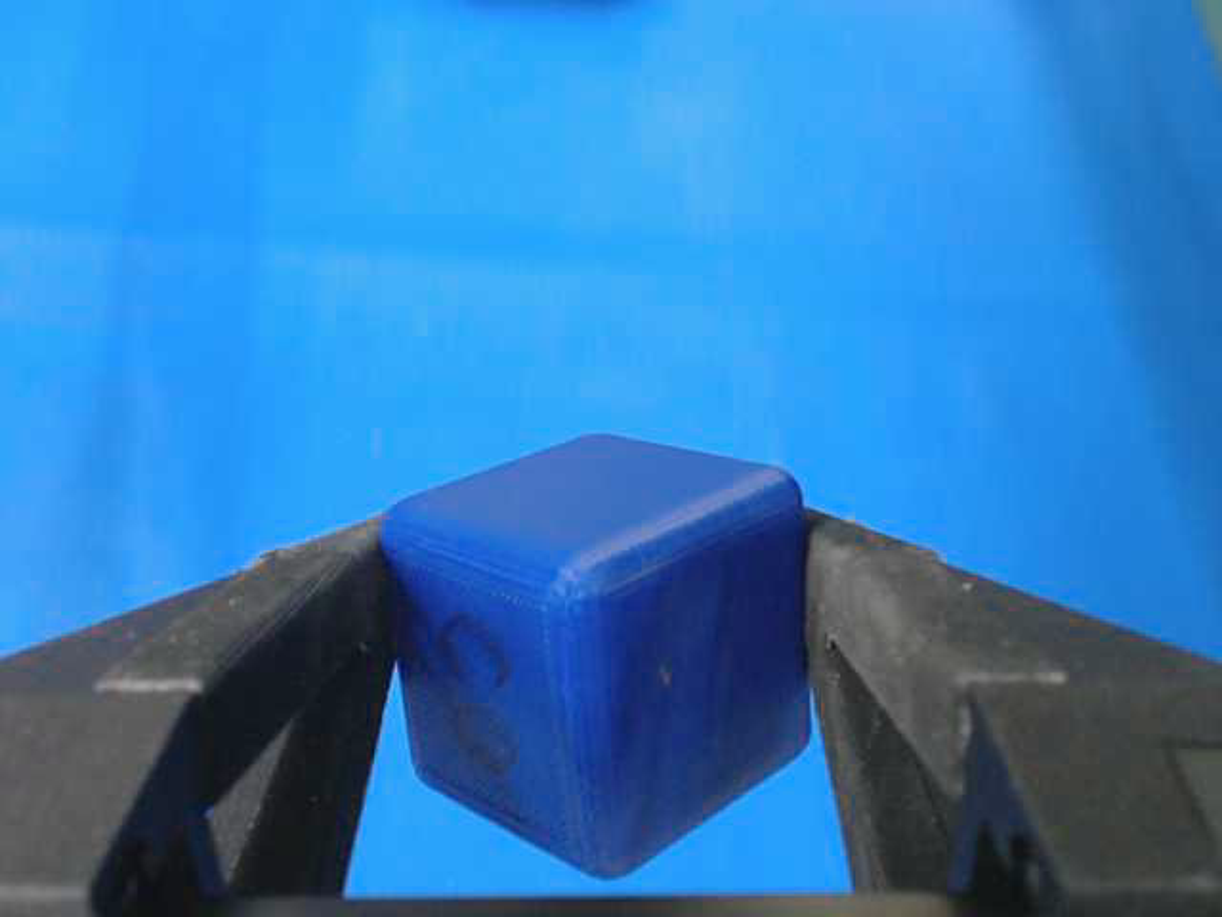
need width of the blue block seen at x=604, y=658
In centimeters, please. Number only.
4.6

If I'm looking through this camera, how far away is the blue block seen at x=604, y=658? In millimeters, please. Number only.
118

